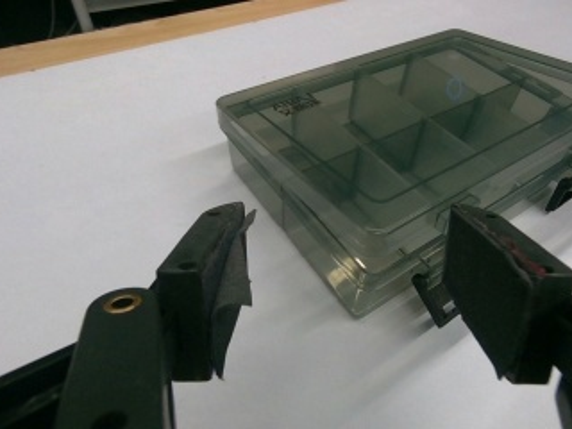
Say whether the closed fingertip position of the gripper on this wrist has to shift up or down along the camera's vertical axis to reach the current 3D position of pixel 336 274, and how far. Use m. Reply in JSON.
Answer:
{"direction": "down", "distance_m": 0.019}

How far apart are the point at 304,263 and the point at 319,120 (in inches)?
3.14

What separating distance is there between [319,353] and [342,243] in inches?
1.99

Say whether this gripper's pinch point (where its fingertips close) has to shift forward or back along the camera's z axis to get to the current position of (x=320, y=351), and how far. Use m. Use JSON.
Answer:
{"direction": "forward", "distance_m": 0.058}

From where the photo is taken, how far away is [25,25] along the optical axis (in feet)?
4.57

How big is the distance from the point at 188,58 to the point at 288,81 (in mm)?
151

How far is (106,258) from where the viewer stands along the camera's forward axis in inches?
7.99

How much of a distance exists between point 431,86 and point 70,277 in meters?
0.25

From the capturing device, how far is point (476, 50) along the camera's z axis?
0.27 meters

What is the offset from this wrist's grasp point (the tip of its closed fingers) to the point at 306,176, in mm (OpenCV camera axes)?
(-7, -24, 56)

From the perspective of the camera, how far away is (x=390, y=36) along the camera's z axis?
380 mm

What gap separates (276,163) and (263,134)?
0.03 meters

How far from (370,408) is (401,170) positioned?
14.1 centimetres

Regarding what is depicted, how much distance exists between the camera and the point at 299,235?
197 mm

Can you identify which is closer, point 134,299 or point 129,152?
point 134,299

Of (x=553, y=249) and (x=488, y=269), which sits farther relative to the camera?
(x=553, y=249)

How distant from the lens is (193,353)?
0.07 m

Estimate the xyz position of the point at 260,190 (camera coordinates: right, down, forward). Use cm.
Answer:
(-1.4, -1.4, 22.0)

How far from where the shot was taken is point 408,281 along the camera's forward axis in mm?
173

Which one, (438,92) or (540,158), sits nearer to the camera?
(540,158)

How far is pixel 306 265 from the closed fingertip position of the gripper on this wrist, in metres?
0.09

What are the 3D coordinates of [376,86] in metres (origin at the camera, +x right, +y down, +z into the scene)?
(0.057, -0.081, 0.242)

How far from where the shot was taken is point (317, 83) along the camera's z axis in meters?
0.24

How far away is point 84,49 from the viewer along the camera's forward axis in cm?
39.0

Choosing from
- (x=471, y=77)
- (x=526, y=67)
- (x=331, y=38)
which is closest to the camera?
(x=526, y=67)

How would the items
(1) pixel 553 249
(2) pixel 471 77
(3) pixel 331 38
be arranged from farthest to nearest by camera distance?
(3) pixel 331 38
(2) pixel 471 77
(1) pixel 553 249

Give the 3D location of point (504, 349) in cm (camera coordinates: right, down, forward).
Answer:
(4.3, 2.7, 7.4)
